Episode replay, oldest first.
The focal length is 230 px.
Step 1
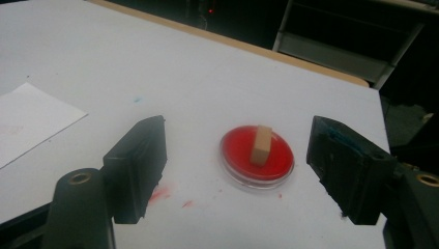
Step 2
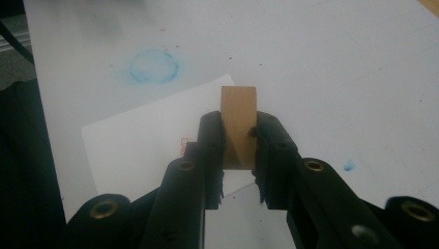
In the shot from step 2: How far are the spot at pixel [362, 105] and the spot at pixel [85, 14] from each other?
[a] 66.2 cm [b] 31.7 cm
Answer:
b
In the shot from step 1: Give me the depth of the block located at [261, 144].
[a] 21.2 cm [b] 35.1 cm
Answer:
a
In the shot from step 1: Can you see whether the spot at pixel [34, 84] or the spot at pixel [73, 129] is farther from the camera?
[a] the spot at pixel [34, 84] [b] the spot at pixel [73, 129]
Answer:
a
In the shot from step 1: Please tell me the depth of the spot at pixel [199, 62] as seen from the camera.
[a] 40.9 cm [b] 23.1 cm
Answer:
a
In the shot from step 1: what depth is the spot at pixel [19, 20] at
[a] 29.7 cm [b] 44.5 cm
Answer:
b
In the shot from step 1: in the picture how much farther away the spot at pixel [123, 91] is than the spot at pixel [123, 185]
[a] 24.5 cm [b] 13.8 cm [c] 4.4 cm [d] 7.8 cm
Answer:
a
